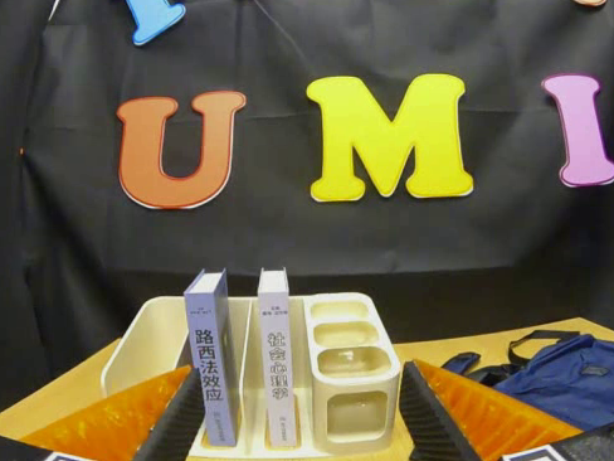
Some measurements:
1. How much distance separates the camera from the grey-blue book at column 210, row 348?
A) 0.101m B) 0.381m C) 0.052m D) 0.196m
B) 0.381m
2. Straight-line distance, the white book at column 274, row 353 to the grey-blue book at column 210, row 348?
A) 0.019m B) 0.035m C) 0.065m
C) 0.065m
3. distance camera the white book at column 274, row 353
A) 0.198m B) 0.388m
B) 0.388m
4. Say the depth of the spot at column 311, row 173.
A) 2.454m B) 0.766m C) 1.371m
B) 0.766m
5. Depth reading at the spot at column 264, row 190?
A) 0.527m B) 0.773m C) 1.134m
B) 0.773m
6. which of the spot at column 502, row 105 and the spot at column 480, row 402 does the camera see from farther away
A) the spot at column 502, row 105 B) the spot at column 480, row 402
A) the spot at column 502, row 105
